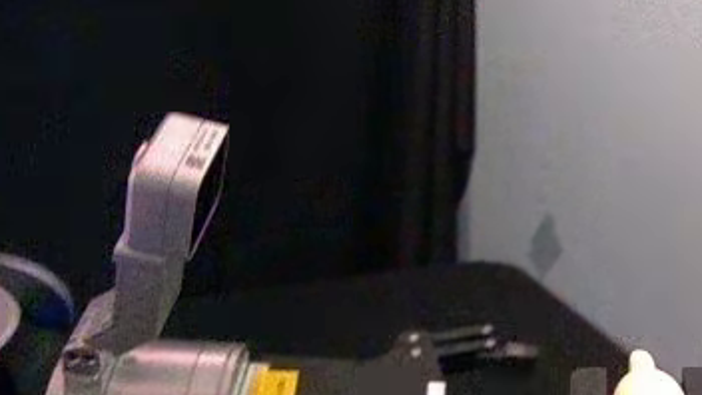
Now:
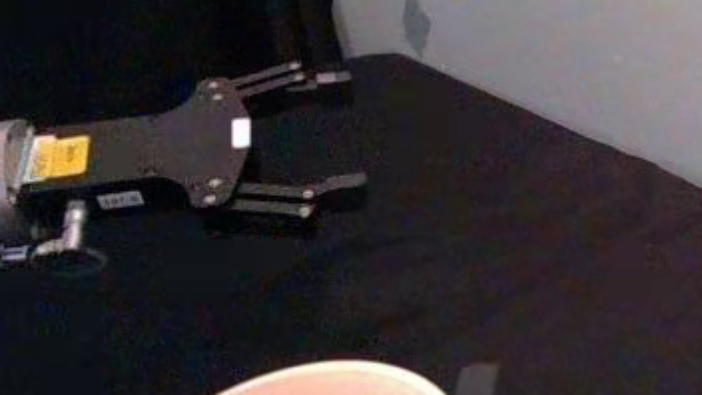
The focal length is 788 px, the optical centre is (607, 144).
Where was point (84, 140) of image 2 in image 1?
[294, 377]
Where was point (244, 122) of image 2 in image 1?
[439, 387]
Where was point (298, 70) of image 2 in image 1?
[488, 335]
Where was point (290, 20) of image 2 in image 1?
[420, 210]
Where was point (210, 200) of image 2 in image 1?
out of view
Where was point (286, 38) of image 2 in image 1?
[414, 228]
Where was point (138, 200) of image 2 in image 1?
out of view
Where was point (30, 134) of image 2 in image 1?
[247, 359]
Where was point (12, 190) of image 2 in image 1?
out of view
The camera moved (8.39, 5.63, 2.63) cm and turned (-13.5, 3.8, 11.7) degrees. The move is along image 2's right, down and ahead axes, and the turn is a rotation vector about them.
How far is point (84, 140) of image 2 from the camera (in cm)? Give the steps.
Match in image 1: (294, 377)
Lens distortion: small
Corrected for the turn = (294, 377) rotated by (13.5, -3.8, -11.7) degrees = (284, 251)
Shift in x = 284 - 84 = 200 px
Pixels from centre = 284 - 607 = -323 px
Depth = (focal length * move right - pixels from centre * move ahead) / shift = (788 * 8.39 - (-323) * 2.63) / 200 = (6611.32 - (-849.49)) / 200 = 7460.81 / 200 = 37.3 cm
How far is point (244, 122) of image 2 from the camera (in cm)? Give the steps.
Match in image 1: (439, 387)
Lens distortion: small
Corrected for the turn = (439, 387) rotated by (13.5, -3.8, -11.7) degrees = (426, 230)
Shift in x = 426 - 244 = 182 px
Pixels from centre = 426 - 607 = -181 px
Depth = (focal length * move right - pixels from centre * move ahead) / shift = (788 * 8.39 - (-181) * 2.63) / 182 = (6611.32 - (-476.03)) / 182 = 7087.35 / 182 = 38.9 cm
